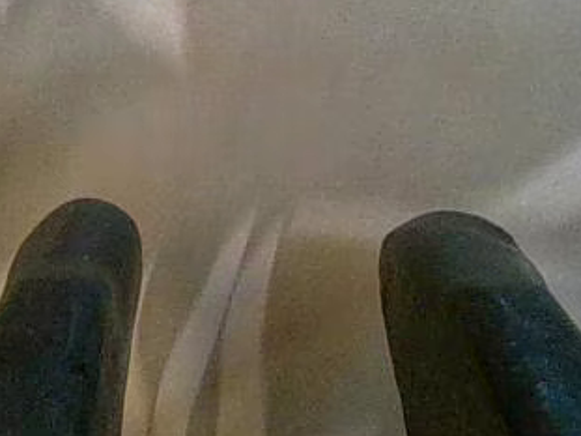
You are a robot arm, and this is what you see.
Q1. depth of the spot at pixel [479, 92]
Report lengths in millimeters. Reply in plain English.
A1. The estimated depth of the spot at pixel [479, 92] from the camera is 150 millimeters.

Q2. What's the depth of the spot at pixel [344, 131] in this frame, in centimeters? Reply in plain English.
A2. The spot at pixel [344, 131] sits 14.5 centimeters from the camera.

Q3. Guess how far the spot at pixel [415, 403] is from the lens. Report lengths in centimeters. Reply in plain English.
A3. Looking through the camera, the spot at pixel [415, 403] is about 9.1 centimeters away.

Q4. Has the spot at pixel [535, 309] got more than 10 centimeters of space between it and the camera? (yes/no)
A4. no

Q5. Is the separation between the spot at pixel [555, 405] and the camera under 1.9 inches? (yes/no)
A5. no

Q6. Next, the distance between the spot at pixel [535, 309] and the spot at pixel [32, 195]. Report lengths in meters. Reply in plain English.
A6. From the spot at pixel [535, 309] to the spot at pixel [32, 195] it is 0.099 meters.

